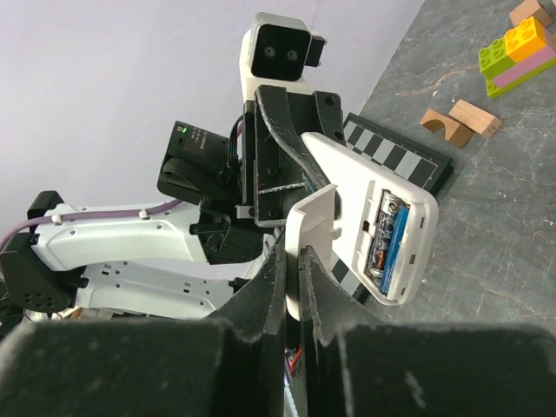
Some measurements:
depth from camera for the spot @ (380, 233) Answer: 0.168 metres
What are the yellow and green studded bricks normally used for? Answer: They are normally snapped together to build things during play.
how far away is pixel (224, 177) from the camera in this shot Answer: 0.342 metres
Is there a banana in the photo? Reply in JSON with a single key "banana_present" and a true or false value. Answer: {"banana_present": false}
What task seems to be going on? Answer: Opening or closing a battery compartment
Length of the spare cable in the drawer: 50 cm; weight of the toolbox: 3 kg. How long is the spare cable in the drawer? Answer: The spare cable in the drawer is 50 cm long.
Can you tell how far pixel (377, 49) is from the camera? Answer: 0.765 metres
